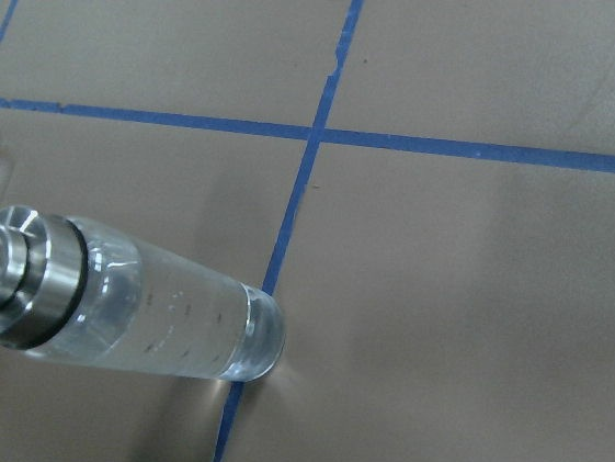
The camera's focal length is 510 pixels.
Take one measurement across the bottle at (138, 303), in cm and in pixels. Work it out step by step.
Physical span ≈ 5.7 cm
Edge pixels: (131, 369), (145, 243)
Apparent span = √((145 - 131)² + (369 - 243)²) = 127 px
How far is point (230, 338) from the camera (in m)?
0.272
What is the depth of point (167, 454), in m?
0.330
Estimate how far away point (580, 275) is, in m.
0.270
